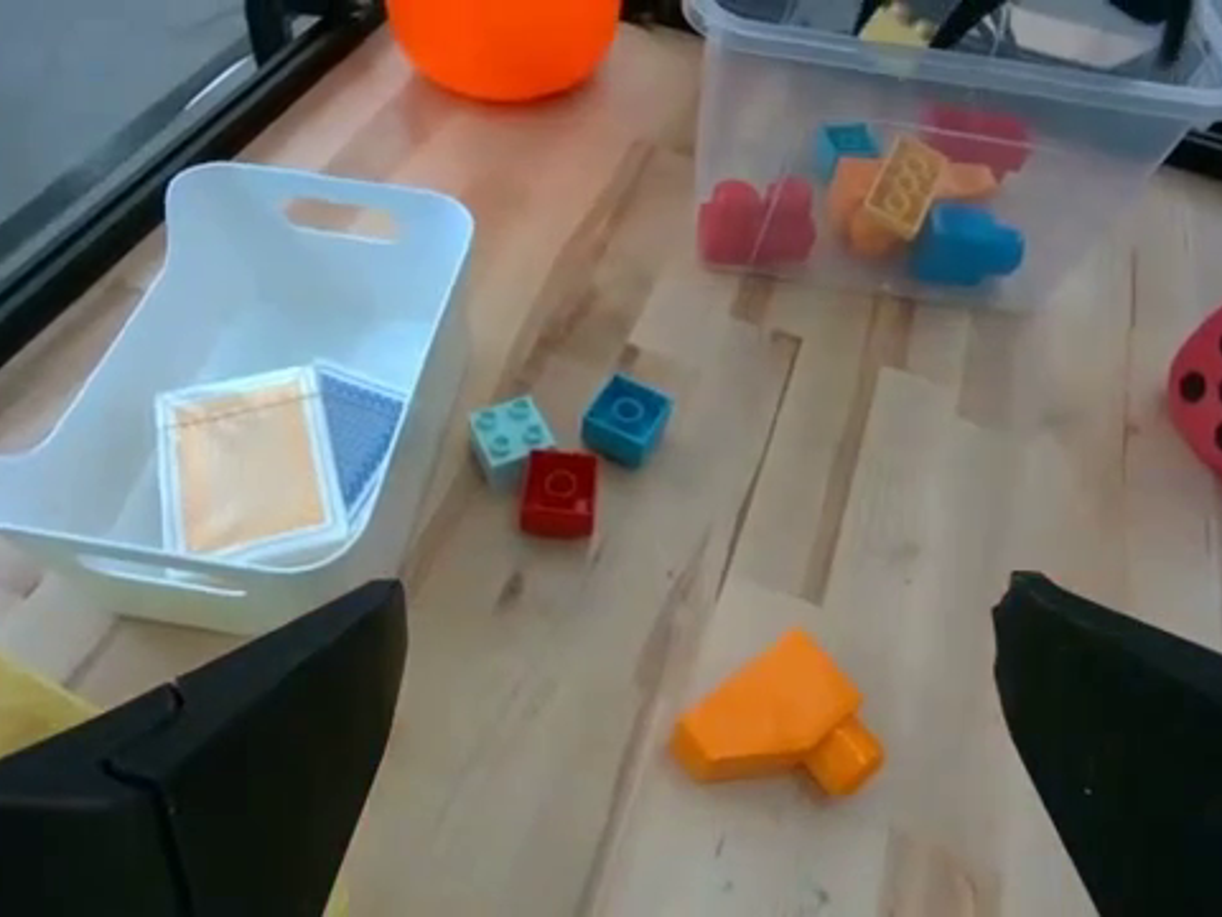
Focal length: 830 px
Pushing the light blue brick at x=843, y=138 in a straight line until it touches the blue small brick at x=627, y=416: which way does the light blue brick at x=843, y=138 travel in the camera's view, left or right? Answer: left
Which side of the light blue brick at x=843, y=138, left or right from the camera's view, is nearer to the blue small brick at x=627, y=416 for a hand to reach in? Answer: left
